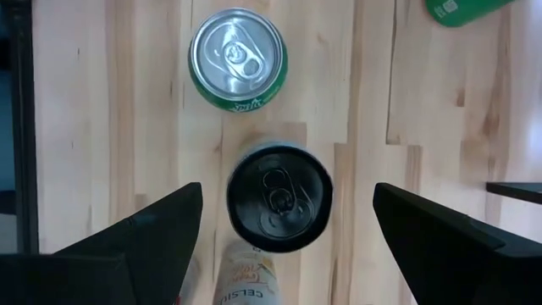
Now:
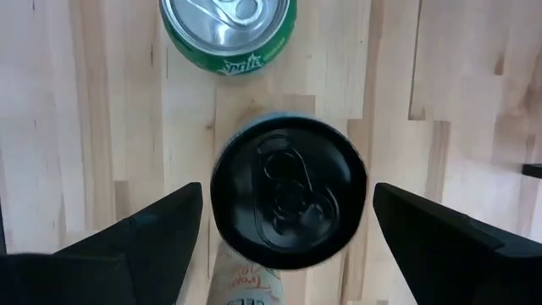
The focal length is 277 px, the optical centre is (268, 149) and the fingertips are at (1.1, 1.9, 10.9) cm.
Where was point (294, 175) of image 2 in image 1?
[283, 185]
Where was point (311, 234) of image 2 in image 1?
[295, 226]
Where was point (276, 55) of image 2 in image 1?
[272, 97]
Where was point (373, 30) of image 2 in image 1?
[354, 70]
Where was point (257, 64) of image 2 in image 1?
[258, 105]
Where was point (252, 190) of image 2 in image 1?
[254, 195]
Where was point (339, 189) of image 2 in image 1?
[314, 196]
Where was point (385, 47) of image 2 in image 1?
[365, 83]
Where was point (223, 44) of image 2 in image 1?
[234, 91]
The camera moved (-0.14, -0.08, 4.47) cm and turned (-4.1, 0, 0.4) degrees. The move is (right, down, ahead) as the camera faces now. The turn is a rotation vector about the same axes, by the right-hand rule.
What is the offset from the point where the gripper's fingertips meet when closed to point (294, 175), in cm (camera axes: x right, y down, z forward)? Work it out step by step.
Same point in image 1: (283, 185)
Lens distortion: small
With the camera's turn undone = (283, 185) rotated by (4.1, 0, -0.4) degrees = (283, 165)
Parallax in x = 283 − 294 = -11 px
Pixels from centre = 283 − 268 = 15 px
Depth = (focal length × move right − pixels from centre × move ahead) ÷ parallax = (277 × (-0.14) − 15 × 4.47) ÷ (-11) = (-38.78 − 67.05) ÷ (-11) = -105.83 ÷ (-11) = 9.6 cm
Right of the camera = (x − centre x) × depth ÷ focal length = (294 − 268) × 9.6 ÷ 277 = 0.9 cm
Down from the camera = (y − centre y) × depth ÷ focal length = (175 − 149) × 9.6 ÷ 277 = 0.9 cm
Offset = (right, down, depth) − fingertips = (0.9, 0.9, 9.6) − (1.1, 1.9, 10.9) = (-0.2, -1.0, -1.3) cm
Between the fingers? maybe
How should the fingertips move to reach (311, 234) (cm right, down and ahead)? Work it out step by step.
Same point in image 1: (295, 226)
Lens distortion: small
With the camera's turn undone = (295, 226) rotated by (4.1, 0, -0.4) degrees = (295, 205)
Parallax in y = 205 − 234 = -29 px
Pixels from centre = 205 − 149 = 56 px
Depth = (focal length × move down − pixels from centre × move ahead) ÷ parallax = (277 × (-0.08) − 56 × 4.47) ÷ (-29) = (-22.16 − 250.32) ÷ (-29) = -272.48 ÷ (-29) = 9.4 cm
Right of the camera = (x − centre x) × depth ÷ focal length = (311 − 268) × 9.4 ÷ 277 = 1.5 cm
Down from the camera = (y − centre y) × depth ÷ focal length = (234 − 149) × 9.4 ÷ 277 = 2.9 cm
Offset = (right, down, depth) − fingertips = (1.5, 2.9, 9.4) − (1.1, 1.9, 10.9) = (0.4, 1.0, -1.5) cm
Between the fingers? yes
